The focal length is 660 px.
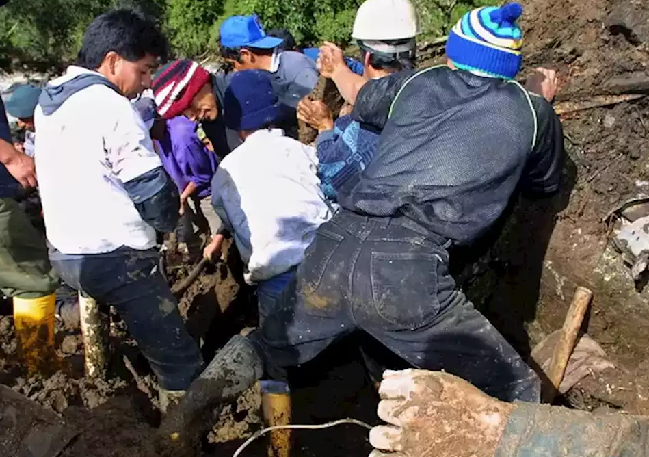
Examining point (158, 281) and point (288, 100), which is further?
point (288, 100)

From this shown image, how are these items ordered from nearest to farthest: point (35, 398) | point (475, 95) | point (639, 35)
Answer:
point (475, 95), point (35, 398), point (639, 35)

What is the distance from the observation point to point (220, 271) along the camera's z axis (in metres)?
4.67

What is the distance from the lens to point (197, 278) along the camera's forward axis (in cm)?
466

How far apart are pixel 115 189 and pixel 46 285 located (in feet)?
2.67

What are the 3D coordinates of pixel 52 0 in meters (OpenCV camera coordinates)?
(-6.78, -5.68, 16.18)

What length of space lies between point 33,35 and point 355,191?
15.6 m

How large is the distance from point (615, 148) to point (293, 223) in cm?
183

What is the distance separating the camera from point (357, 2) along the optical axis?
56.4ft

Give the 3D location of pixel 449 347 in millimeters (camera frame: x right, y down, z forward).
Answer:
(495, 471, 2635)

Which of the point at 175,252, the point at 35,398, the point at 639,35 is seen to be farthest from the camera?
the point at 175,252

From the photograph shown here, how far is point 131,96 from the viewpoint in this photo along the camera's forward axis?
3057mm

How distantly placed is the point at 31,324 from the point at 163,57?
1.51 m

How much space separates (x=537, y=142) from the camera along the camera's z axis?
2.66 m

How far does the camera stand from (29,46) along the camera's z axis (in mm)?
15744

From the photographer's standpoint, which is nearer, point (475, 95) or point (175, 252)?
point (475, 95)

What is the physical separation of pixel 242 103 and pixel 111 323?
1.65m

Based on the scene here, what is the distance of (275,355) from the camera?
300 cm

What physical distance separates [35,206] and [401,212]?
365 cm

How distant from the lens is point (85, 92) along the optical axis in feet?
8.80

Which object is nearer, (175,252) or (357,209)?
(357,209)

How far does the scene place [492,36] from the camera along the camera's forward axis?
264 centimetres

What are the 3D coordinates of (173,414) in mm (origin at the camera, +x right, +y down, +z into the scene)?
(-670, 823, 2885)
